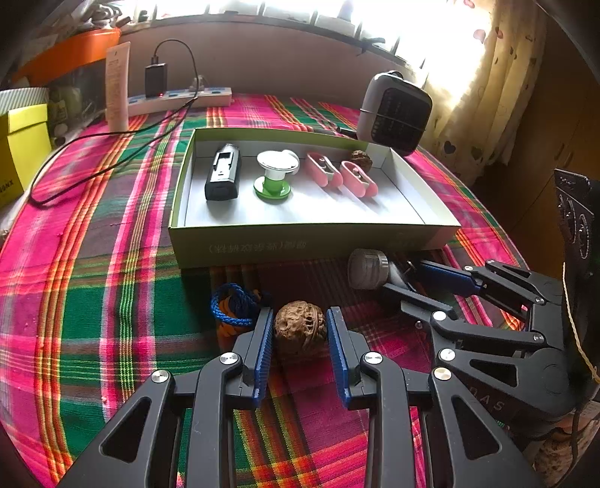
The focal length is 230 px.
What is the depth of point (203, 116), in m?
0.30
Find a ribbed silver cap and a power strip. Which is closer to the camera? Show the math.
Ribbed silver cap: at (365, 268), depth ≈ 13.8 cm
Power strip: at (180, 99), depth ≈ 30.3 cm
Comparison: 13.8 < 30.3
Closer: ribbed silver cap
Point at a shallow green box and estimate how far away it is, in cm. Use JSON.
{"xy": [300, 248], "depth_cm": 14.5}
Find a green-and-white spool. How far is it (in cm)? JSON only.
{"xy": [273, 174], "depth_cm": 17.8}
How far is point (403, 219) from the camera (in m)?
0.23
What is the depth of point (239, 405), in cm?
6.4
